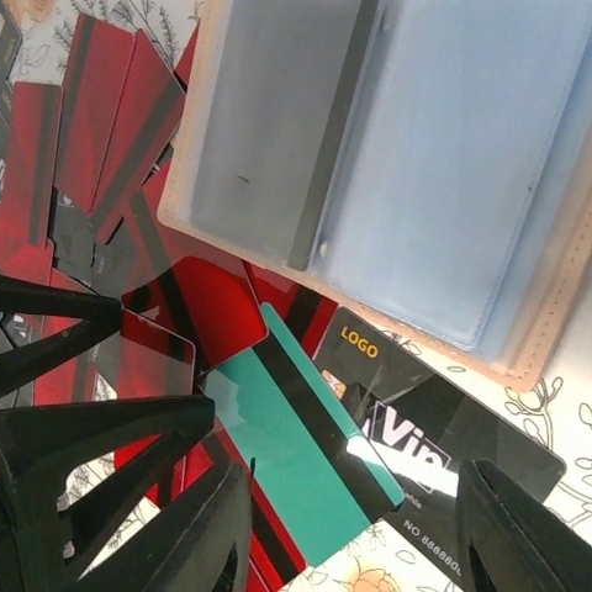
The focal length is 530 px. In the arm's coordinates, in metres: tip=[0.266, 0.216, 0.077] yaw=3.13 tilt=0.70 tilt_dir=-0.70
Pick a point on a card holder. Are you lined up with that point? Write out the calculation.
Card holder: pixel (460, 101)
Where the gripper would land if lowered straight down: (494, 413)
Error right in the picture ≈ -0.004 m
Error up in the picture ≈ 0.087 m
Picture right, in the arm's axes = (cos(yaw), sin(yaw)) = (cos(3.13), sin(3.13)) = (-1.000, 0.012)
Picture up, in the arm's axes = (-sin(yaw), cos(yaw)) = (-0.012, -1.000)
Move = error right · picture right + error up · picture up = -0.004 · (-1.000, 0.012) + 0.087 · (-0.012, -1.000) = (0.003, -0.087) m
New position = tip + move = (0.266, 0.216) + (0.003, -0.087) = (0.269, 0.129) m
Distance to move = √(0.003² + (-0.087)²) = 0.087 m
Lined up (within 0.02 m)? 0.087 ≥ 0.02, so no
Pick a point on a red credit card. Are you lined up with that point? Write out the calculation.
Red credit card: pixel (101, 46)
Where the gripper would land if lowered straight down: (494, 413)
Error right in the picture ≈ -0.186 m
Error up in the picture ≈ 0.153 m
Picture right, in the arm's axes = (cos(yaw), sin(yaw)) = (cos(3.13), sin(3.13)) = (-1.000, 0.012)
Picture up, in the arm's axes = (-sin(yaw), cos(yaw)) = (-0.012, -1.000)
Move = error right · picture right + error up · picture up = -0.186 · (-1.000, 0.012) + 0.153 · (-0.012, -1.000) = (0.184, -0.155) m
New position = tip + move = (0.266, 0.216) + (0.184, -0.155) = (0.450, 0.061) m
Distance to move = √(0.184² + (-0.155)²) = 0.241 m
Lined up (within 0.02 m)? 0.241 ≥ 0.02, so no
